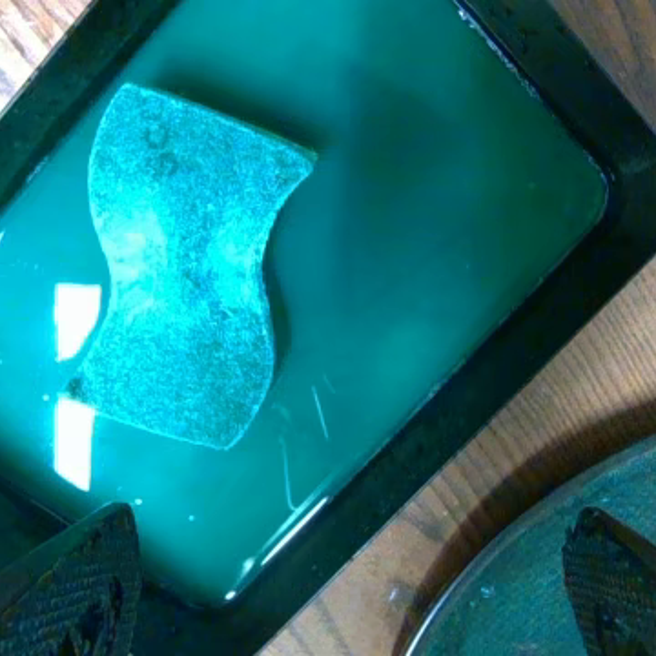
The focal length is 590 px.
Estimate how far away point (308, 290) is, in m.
0.235
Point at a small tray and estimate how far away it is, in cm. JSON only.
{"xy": [624, 201], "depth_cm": 23.4}
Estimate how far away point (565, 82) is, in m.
0.211
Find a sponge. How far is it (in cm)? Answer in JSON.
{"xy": [184, 274], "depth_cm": 20.3}
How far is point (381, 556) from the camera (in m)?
0.276
